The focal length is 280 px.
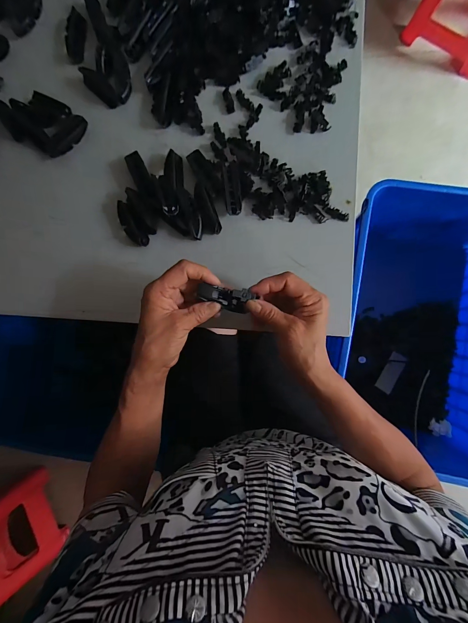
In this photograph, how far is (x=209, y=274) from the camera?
29.8cm

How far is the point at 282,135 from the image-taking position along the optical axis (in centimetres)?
37.9

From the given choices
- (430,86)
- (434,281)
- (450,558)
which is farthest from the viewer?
(430,86)

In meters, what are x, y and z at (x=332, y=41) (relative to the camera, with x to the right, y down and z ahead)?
(0.133, -0.364, 0.378)

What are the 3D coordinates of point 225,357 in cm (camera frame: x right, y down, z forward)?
(-1.5, 7.6, 46.5)

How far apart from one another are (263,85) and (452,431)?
36.93 inches

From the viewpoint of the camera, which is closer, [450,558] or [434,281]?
[450,558]

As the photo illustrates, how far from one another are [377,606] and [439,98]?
1254 millimetres

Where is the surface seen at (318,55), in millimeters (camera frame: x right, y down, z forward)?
(114, -344, 377)

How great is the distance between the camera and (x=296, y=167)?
0.370 m

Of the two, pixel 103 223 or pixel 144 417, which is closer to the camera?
pixel 144 417

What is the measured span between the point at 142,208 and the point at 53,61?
0.281m

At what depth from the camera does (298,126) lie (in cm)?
37.6

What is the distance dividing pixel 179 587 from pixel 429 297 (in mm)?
927

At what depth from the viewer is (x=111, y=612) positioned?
0.167 m

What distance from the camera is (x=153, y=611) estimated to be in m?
0.160

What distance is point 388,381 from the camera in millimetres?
811

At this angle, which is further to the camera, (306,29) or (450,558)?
(306,29)

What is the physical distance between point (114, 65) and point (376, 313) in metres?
0.858

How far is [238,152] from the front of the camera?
36.8 cm

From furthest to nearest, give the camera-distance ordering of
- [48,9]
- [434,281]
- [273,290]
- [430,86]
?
1. [430,86]
2. [434,281]
3. [48,9]
4. [273,290]

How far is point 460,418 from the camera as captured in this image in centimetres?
75.4

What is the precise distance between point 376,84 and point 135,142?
98.2cm
